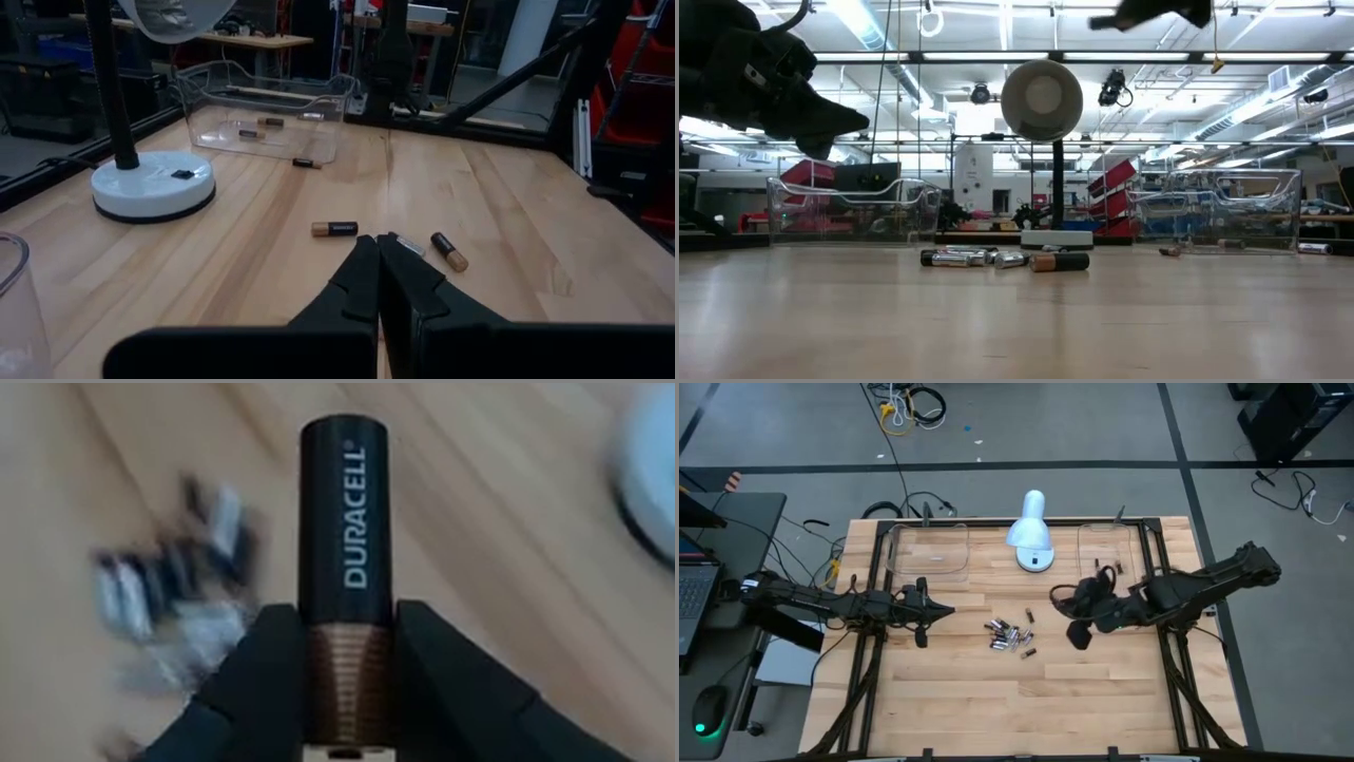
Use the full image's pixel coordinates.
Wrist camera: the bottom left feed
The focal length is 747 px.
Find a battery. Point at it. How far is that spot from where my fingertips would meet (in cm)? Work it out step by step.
Where the fingertips would meet: at (332, 630), depth ≈ 10.9 cm
Battery: at (340, 582), depth ≈ 10.4 cm
Ahead = object depth − fingertip depth = 10.4 − 10.9 = -0.5 cm
Right of the fingertips ≈ 0.1 cm
Down from the fingertips ≈ -0.7 cm
Straight-line distance = √(ahead² + right² + down²) = √((-0.5)² + 0.1² + (-0.7)²) = 0.9 cm
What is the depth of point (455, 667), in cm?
8.1
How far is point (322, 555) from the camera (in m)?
0.11
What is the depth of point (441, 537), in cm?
39.0
